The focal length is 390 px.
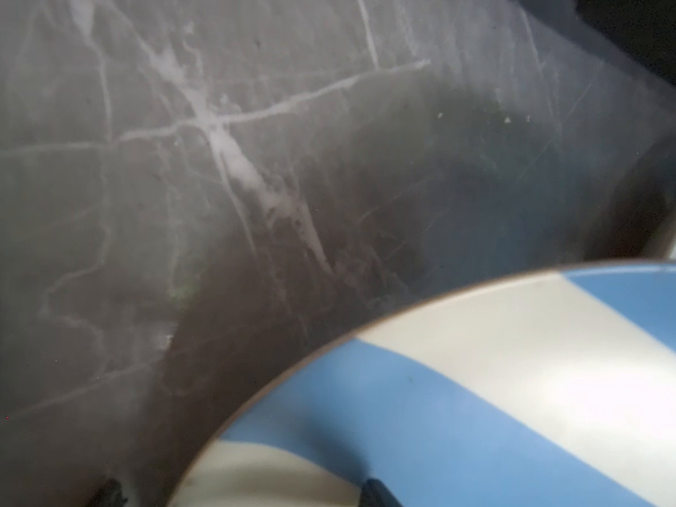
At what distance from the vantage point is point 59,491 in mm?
73

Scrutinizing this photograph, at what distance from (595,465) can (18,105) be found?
140 mm

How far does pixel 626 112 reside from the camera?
8.52 inches

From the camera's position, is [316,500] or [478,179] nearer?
[316,500]

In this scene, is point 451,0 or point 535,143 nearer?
point 451,0

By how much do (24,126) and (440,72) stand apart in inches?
4.44

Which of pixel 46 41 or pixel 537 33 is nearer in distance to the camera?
pixel 46 41

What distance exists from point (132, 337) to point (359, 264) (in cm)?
7.0

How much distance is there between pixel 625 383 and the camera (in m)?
0.095

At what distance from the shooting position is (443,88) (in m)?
0.132

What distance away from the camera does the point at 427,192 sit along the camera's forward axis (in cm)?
13.7

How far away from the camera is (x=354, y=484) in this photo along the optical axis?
0.091 meters

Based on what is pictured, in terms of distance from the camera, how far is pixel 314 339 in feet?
0.381

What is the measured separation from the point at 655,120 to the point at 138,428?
27.1 cm

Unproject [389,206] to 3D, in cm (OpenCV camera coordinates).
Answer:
(1.4, -1.3, 12.7)

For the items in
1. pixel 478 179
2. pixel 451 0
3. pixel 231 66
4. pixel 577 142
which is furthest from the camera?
pixel 577 142

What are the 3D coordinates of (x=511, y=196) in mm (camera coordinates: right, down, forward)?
(63, -20, 170)

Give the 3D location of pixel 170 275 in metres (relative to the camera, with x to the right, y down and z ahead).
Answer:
(-0.039, 0.005, 0.083)

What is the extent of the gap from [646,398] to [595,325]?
0.076 ft

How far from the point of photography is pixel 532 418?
0.093m

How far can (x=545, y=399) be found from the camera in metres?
0.093

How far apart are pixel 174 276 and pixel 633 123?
0.229 meters

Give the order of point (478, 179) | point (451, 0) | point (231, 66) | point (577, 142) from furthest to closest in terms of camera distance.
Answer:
point (577, 142)
point (478, 179)
point (451, 0)
point (231, 66)
